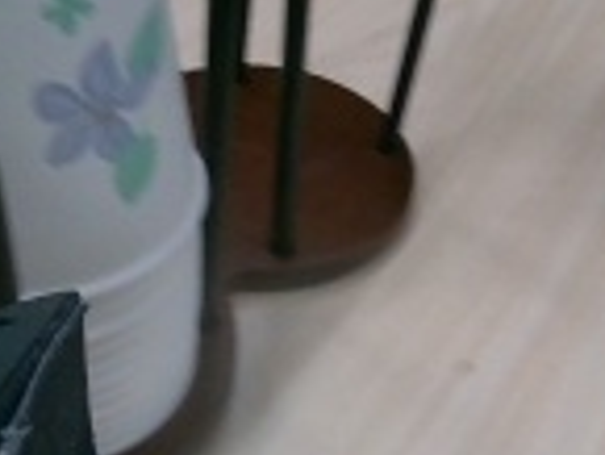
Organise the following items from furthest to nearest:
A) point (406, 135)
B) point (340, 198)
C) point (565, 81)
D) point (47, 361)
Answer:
1. point (565, 81)
2. point (406, 135)
3. point (340, 198)
4. point (47, 361)

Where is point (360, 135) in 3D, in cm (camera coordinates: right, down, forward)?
(2.0, -3.2, 32.2)

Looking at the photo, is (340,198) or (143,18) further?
(340,198)

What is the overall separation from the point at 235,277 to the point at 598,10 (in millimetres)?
253

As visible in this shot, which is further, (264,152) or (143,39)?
(264,152)

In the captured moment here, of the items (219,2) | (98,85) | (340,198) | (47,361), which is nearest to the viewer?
(47,361)

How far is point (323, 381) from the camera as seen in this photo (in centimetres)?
25.3

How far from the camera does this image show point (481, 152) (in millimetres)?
340

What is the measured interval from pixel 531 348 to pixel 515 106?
0.416 ft

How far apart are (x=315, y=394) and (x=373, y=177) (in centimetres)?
8.6

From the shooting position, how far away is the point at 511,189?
325 millimetres

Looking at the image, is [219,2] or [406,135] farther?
[406,135]

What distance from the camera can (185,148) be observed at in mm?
188

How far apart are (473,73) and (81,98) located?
9.88 inches

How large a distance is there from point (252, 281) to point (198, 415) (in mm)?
57

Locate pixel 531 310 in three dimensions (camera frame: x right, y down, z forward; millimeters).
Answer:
(71, 26, 282)

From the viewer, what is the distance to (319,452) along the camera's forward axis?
0.772ft

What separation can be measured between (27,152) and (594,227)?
8.50 inches

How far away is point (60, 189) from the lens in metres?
0.17

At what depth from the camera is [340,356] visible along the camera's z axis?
0.26 m

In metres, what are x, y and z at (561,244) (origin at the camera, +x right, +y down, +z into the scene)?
(0.087, 0.006, 0.306)

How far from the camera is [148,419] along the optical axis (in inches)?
8.52

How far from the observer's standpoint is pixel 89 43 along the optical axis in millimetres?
154
